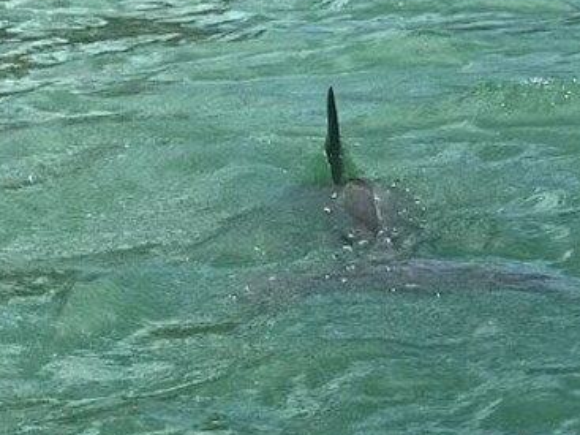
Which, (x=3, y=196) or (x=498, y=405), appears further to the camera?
(x=3, y=196)

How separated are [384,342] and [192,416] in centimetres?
75

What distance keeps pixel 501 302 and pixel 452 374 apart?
62 centimetres

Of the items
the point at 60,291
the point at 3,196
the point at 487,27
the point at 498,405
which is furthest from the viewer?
the point at 487,27

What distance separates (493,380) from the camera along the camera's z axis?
19.2 feet

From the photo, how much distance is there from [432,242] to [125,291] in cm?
113

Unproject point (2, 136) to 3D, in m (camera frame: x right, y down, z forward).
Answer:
(-1.39, -0.39, 9.69)

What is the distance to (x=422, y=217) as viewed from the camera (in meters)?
7.56

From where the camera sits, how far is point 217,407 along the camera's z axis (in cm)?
581

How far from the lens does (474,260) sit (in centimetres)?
703

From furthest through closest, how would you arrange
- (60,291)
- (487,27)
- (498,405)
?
(487,27) > (60,291) > (498,405)

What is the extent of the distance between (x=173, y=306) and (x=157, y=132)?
2.97 m

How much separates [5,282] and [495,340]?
6.51ft

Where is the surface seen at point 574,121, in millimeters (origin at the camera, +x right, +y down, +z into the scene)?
(1349, -457, 9426)

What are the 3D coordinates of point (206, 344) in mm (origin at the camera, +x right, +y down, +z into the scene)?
(-267, 403, 6380)

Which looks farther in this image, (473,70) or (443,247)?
(473,70)

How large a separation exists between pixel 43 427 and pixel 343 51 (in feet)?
21.0

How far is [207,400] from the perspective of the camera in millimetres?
5869

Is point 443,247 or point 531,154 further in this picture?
point 531,154

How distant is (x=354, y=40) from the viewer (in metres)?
12.2

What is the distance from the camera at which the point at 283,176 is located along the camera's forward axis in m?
8.60

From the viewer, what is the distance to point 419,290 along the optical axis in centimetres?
659

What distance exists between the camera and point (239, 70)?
11.4 meters
